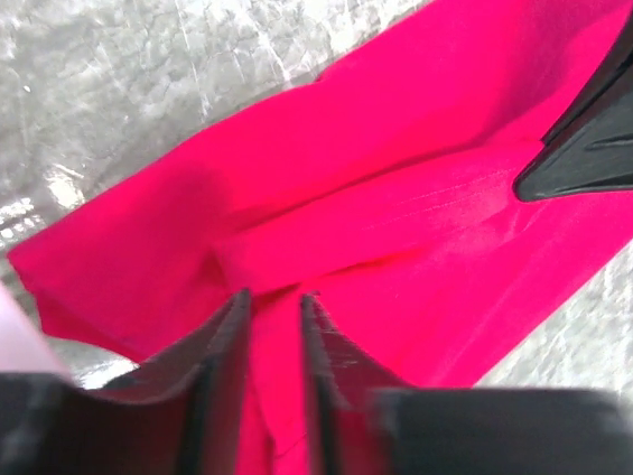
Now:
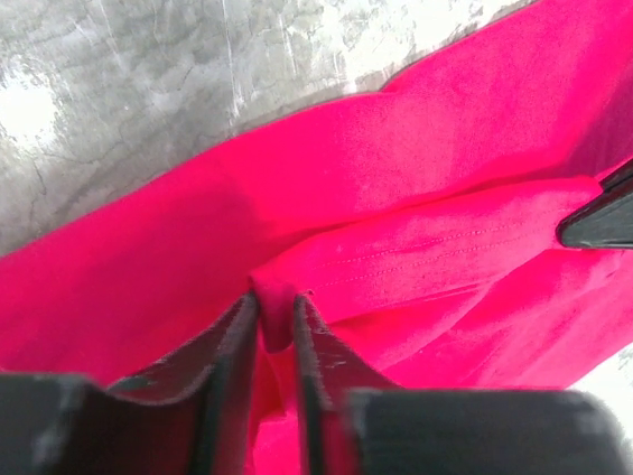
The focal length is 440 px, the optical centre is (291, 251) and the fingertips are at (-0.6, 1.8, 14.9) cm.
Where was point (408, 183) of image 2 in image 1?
[349, 159]
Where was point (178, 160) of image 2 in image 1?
[166, 150]
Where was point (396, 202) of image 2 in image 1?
[342, 176]
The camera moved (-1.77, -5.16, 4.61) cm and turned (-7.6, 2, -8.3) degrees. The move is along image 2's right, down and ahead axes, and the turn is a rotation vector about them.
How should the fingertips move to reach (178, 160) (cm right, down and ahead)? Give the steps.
Match in image 1: (166, 150)
Lens distortion: small
Without the rotation = (166, 150) rotated by (7.6, -2, 8.3) degrees = (165, 66)
Disparity in y = 66 - 160 = -94 px
Pixels from centre = 66 - 251 = -185 px
Depth = (focal length × move down - pixels from centre × move ahead) / disparity = (440 × (-5.16) - (-185) × 4.61) / (-94) = (-2270.4 - (-852.85)) / (-94) = -1417.55 / (-94) = 15.1 cm
Right of the camera = (x - centre x) × depth / focal length = (178 - 291) × 15.1 / 440 = -3.9 cm
Down from the camera = (y - centre y) × depth / focal length = (160 - 251) × 15.1 / 440 = -3.1 cm
From the fingertips = (right, down, depth) - fingertips = (-3.9, -3.1, 15.1) - (-0.6, 1.8, 14.9) = (-3.3, -4.9, 0.2) cm
Is that point where the fingertips would close? no
